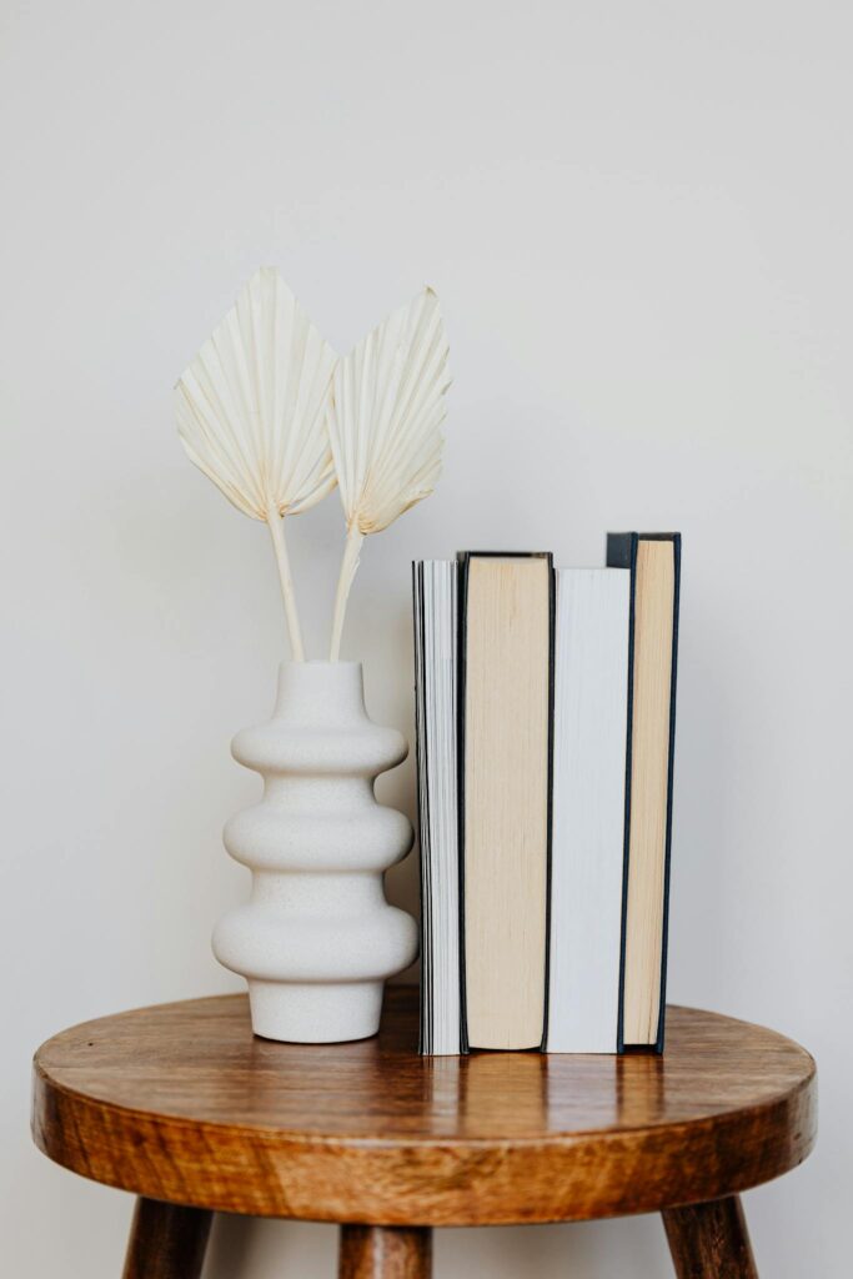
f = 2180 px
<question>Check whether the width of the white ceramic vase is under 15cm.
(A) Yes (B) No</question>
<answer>A</answer>
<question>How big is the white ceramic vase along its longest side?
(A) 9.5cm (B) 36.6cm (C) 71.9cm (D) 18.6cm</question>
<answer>D</answer>
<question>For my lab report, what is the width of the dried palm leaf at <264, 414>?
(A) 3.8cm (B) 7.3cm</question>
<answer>B</answer>
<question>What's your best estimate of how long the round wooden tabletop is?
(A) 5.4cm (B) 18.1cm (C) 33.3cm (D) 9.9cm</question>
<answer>C</answer>
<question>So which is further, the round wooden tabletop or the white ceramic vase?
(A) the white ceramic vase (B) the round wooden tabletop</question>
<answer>A</answer>
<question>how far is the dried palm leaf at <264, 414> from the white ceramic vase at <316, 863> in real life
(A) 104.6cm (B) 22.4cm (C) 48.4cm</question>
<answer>B</answer>
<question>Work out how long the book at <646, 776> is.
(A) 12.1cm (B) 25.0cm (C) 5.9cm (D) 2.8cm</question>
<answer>B</answer>
